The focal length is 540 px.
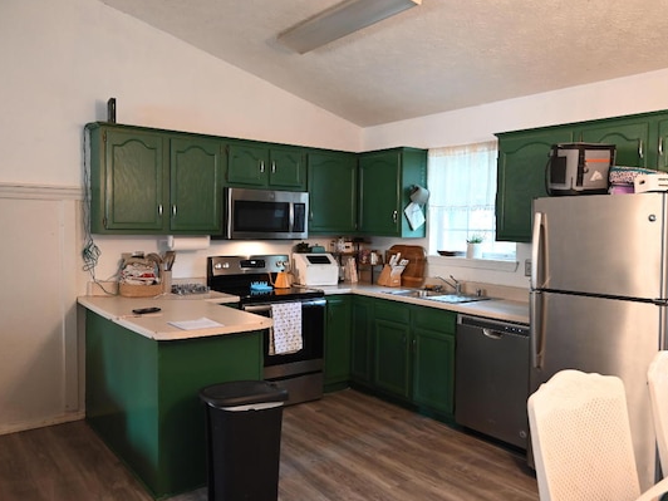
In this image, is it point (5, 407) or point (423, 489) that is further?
point (5, 407)

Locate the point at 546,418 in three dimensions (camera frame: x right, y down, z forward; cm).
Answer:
(56, 44, 140)

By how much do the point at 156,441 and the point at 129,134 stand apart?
212 cm

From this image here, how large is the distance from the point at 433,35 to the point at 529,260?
174cm

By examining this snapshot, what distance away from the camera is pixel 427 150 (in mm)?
4754

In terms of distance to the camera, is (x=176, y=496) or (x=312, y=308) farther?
(x=312, y=308)

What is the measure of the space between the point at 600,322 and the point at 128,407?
2.66 meters

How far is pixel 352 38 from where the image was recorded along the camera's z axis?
3673 millimetres

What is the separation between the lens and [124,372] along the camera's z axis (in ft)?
10.5

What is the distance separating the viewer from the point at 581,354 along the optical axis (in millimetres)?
2845

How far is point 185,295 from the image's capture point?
403 cm

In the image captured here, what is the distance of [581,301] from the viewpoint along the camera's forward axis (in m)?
2.85

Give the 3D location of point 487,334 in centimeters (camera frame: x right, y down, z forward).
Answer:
(101, 55, 351)

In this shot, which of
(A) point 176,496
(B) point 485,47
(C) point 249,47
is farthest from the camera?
(C) point 249,47

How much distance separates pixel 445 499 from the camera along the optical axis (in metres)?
2.86

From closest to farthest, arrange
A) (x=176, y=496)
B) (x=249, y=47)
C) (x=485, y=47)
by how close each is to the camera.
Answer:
(x=176, y=496), (x=485, y=47), (x=249, y=47)

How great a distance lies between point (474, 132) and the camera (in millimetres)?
4349

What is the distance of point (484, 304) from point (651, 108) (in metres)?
1.64

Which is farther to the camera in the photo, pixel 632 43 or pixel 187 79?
pixel 187 79

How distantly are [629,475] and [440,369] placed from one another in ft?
7.54

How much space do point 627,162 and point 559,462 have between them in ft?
7.68

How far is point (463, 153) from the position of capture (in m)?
4.47

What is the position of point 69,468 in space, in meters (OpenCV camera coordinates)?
(-1.54, 1.28, 3.18)
